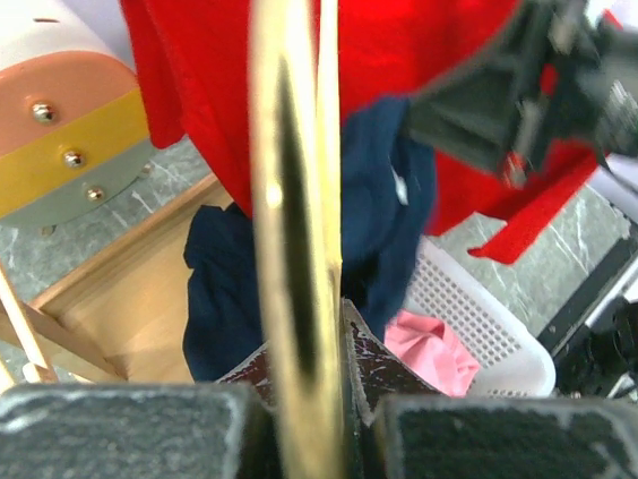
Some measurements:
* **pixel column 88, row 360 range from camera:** 41.9 cm
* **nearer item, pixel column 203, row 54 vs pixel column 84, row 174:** Pixel column 203, row 54
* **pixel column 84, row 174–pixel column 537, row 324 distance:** 65.2 cm
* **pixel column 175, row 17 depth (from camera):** 40.2 cm
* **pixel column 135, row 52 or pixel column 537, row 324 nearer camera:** Pixel column 135, row 52
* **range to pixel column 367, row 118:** 28.7 cm
